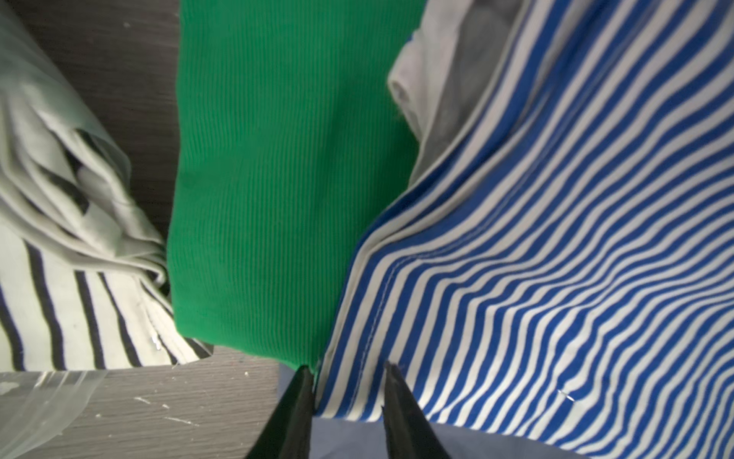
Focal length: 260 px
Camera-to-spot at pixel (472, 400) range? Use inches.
4.5 inches
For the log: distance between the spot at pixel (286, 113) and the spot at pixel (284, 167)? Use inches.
0.7 inches
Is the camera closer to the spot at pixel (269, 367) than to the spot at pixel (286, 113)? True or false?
false
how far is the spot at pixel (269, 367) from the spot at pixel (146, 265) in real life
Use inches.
3.9 inches
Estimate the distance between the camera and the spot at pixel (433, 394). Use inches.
4.2 inches
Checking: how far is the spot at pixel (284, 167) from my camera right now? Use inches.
3.8 inches
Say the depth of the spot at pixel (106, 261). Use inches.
3.7 inches
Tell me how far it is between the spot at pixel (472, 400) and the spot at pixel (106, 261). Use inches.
6.1 inches
